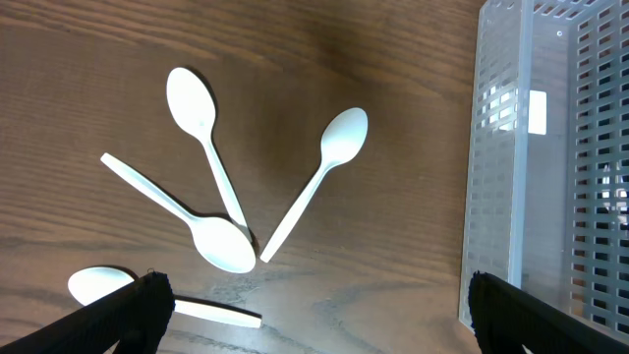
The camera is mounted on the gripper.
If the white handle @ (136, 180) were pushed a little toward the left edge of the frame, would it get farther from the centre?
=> yes
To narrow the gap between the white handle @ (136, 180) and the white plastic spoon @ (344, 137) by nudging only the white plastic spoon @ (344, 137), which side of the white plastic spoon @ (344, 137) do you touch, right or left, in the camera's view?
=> right
